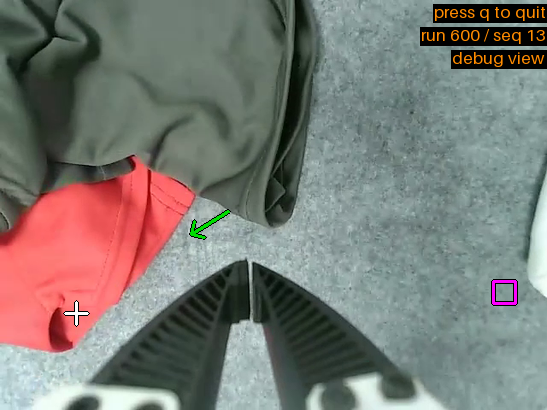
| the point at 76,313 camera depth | 24.8 centimeters. |
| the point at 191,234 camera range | 26.1 centimeters. |
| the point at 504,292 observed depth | 25.7 centimeters. |
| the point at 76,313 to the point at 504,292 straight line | 28.0 centimeters. |
